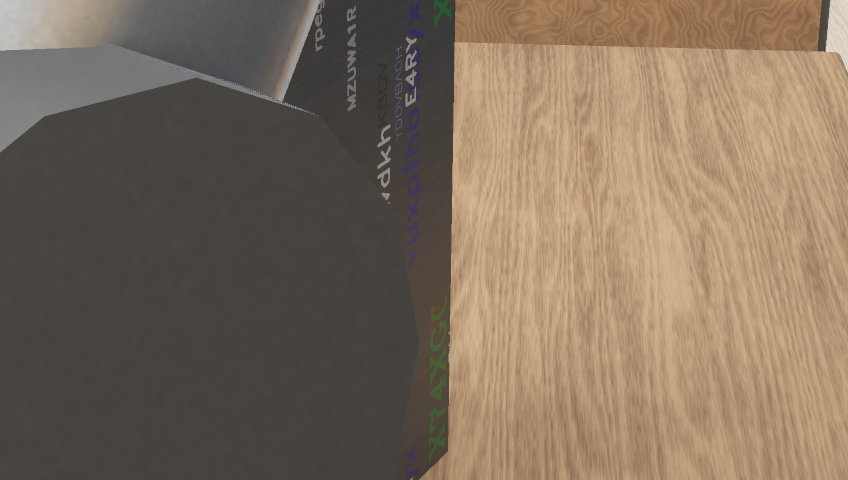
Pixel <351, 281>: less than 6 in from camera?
No
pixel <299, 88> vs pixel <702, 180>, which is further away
Pixel <702, 180>
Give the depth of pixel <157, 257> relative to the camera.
Roughly 9.8 in
